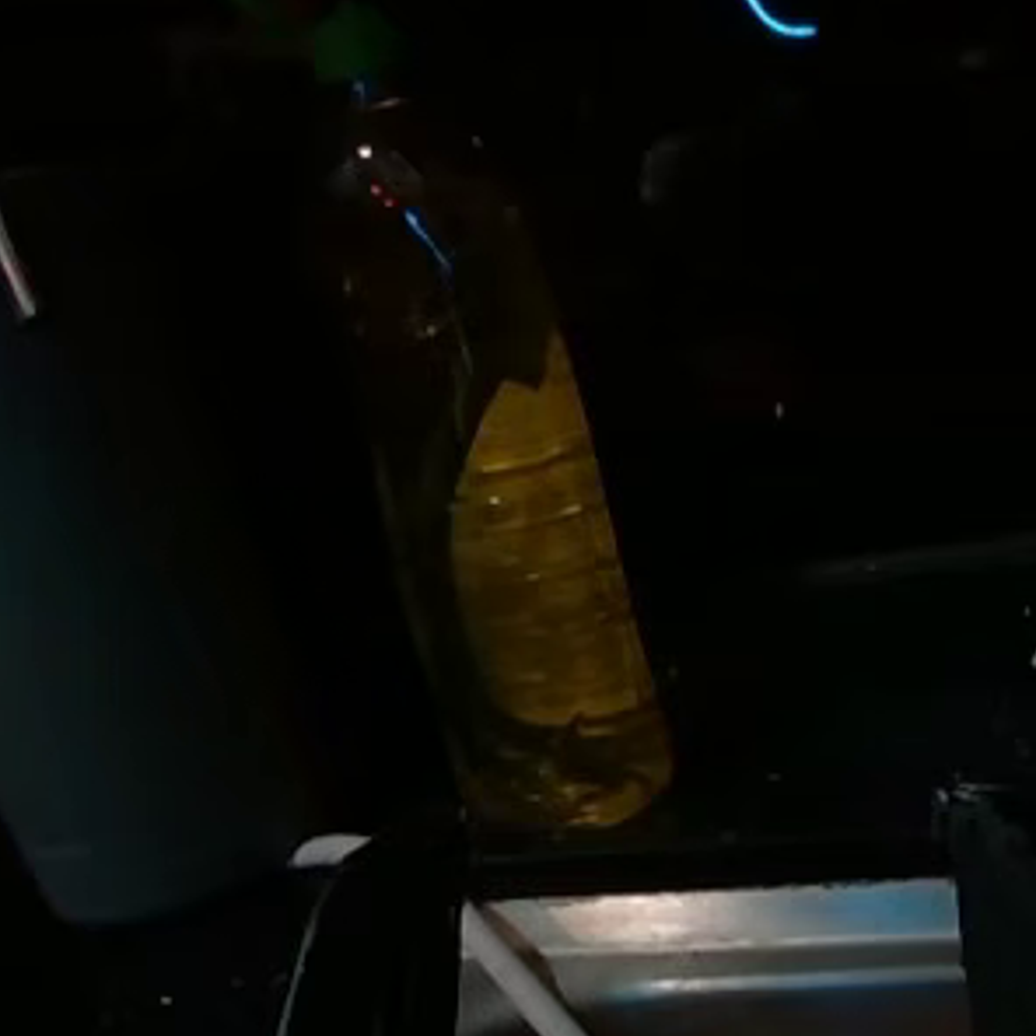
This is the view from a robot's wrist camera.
Q: Assuming the axes x right, y down, z forward, what is the location of the yellow bottle in inches relative to the camera?
A: (-1.2, -1.7, 17.4)
